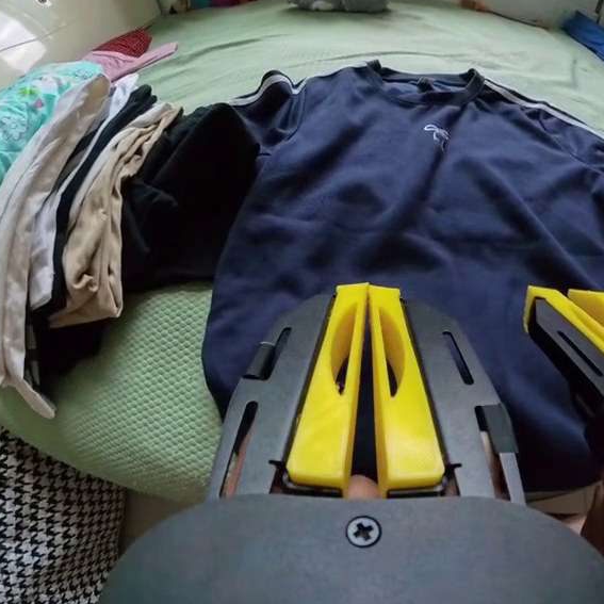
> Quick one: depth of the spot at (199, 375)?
~32.4 cm
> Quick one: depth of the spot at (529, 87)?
~46.8 cm
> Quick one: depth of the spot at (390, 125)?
~42.5 cm
